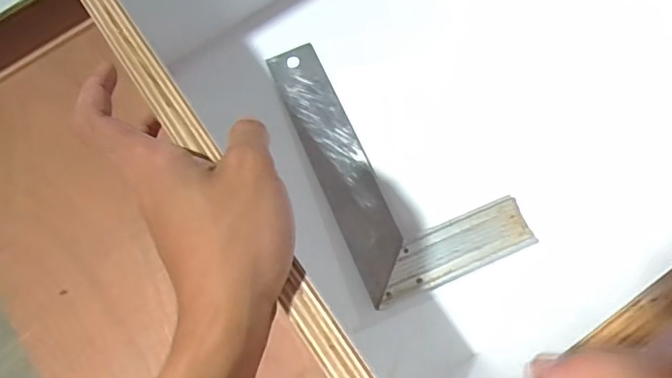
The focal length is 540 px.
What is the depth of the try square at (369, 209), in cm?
46.5
